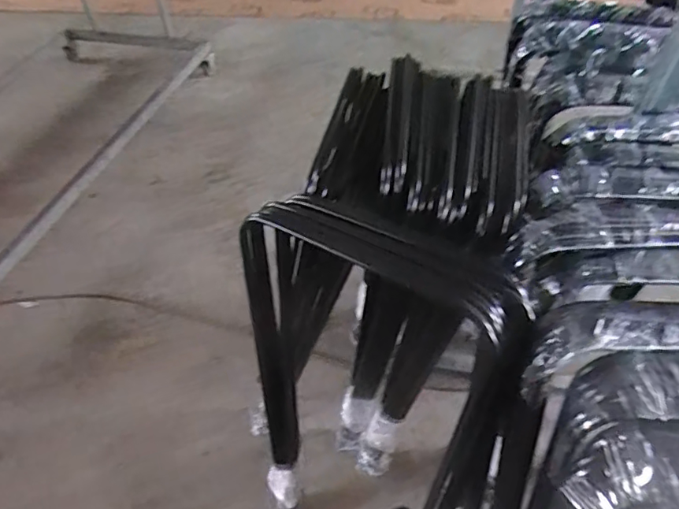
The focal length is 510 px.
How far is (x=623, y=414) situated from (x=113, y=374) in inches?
51.82

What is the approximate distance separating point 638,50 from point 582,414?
1.999 ft

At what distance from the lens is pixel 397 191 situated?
641 millimetres

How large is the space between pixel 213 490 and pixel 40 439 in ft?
1.626

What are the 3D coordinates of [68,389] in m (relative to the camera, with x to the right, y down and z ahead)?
(-0.745, 0.371, 1.408)

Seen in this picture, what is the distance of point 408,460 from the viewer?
1.208 m

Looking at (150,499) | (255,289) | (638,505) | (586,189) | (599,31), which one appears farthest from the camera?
(150,499)

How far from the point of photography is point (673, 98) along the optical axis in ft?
2.221

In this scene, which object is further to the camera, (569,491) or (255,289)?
(255,289)

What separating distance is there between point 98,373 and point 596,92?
4.471 ft

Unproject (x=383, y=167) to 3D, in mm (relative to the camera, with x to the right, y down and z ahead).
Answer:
(56, -111, 655)

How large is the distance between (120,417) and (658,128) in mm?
1341

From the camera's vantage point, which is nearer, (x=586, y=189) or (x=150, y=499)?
(x=586, y=189)

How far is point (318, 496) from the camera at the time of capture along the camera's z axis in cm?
115.8

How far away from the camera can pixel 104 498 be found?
121.4 centimetres

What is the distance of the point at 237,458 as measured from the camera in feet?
4.070

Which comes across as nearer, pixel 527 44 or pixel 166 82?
pixel 527 44

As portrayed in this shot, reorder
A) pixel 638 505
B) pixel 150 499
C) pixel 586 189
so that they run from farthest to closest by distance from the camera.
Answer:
1. pixel 150 499
2. pixel 586 189
3. pixel 638 505

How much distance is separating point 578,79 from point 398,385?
578 mm

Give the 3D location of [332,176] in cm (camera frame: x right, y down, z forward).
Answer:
(-1.0, -10.5, 68.7)

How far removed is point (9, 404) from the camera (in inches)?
53.96

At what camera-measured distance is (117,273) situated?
1530 millimetres

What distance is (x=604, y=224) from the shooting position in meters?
0.553
